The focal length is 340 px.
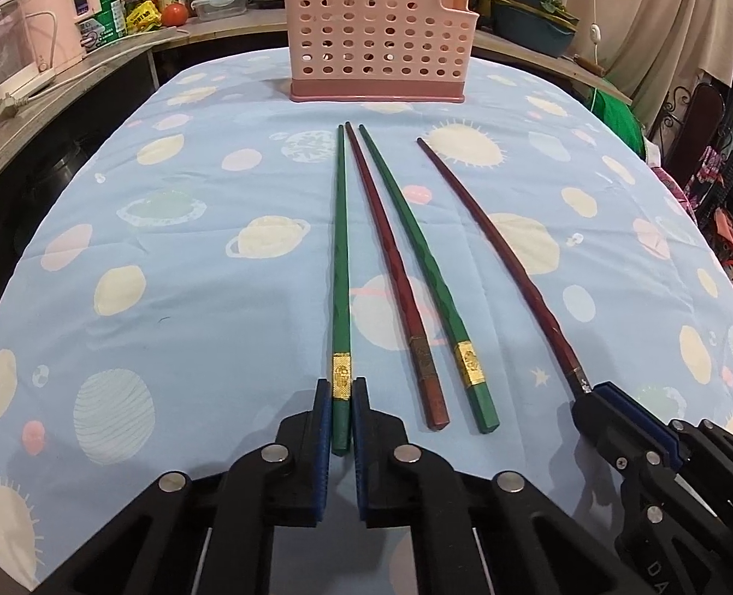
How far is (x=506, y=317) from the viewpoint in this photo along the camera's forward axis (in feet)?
0.51

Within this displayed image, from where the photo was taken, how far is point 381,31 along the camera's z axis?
235 mm

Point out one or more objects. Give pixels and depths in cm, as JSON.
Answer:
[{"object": "pink perforated basket", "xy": [372, 28], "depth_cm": 23.4}, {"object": "red chopstick", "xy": [389, 251], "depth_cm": 17.1}, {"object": "blue planet-print tablecloth", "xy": [176, 285], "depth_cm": 15.2}]

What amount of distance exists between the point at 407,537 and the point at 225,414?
8.4 centimetres

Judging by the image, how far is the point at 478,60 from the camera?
465 mm

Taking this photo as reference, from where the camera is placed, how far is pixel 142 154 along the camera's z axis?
0.23m

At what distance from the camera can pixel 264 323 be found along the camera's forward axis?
144mm

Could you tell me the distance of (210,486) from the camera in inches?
2.50

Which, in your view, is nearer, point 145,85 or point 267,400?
point 267,400

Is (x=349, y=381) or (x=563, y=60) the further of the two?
(x=563, y=60)

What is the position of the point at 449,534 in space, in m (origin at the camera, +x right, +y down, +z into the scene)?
(0.016, 0.043, 0.049)

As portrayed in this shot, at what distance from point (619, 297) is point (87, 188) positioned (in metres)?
0.41

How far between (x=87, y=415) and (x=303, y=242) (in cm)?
14.3

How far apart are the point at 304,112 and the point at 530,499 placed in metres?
0.31

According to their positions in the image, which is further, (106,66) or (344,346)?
(106,66)

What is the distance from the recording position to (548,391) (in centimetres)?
13.3

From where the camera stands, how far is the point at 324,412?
0.318 ft

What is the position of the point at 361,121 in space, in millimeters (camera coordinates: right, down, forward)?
(-2, -150, 259)
